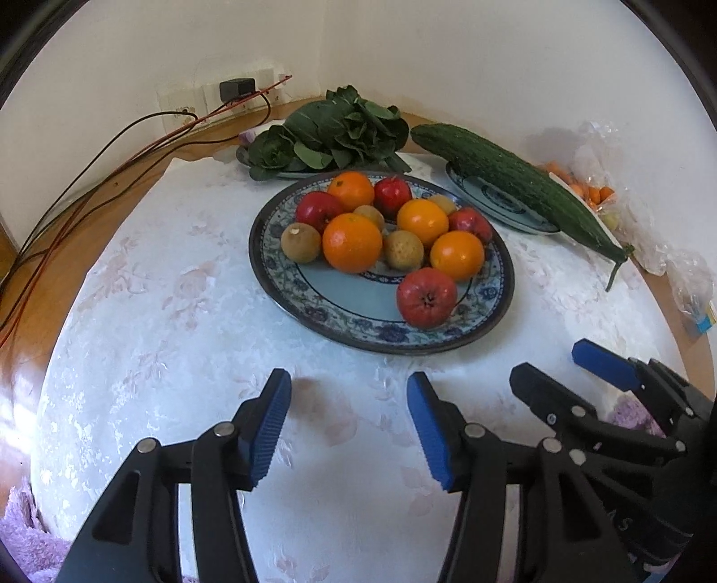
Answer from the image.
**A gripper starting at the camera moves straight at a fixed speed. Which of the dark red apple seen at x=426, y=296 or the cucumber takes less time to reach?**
the dark red apple

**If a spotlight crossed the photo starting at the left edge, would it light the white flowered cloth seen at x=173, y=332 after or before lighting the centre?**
before

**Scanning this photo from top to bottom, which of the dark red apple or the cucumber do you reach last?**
the dark red apple

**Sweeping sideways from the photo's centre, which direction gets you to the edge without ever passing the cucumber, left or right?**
left

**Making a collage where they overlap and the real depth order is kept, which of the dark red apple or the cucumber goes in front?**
the dark red apple

